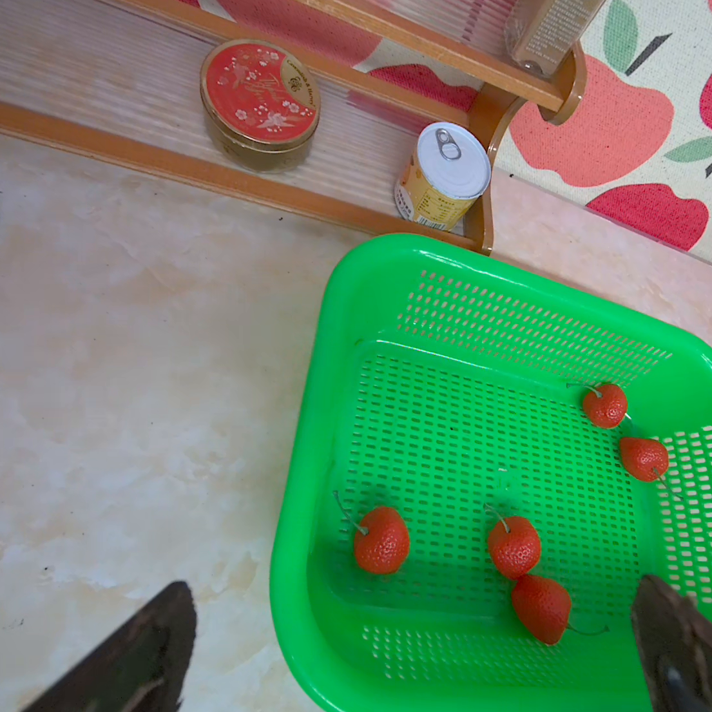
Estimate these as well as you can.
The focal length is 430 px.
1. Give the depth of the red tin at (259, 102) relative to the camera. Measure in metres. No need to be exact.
around 0.36 metres
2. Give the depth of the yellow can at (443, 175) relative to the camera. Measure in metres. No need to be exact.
around 0.38 metres
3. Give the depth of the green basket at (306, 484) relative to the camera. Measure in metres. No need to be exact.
around 0.22 metres
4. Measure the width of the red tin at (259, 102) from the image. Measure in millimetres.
around 98 millimetres
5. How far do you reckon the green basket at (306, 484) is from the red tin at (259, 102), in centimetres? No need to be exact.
around 31 centimetres
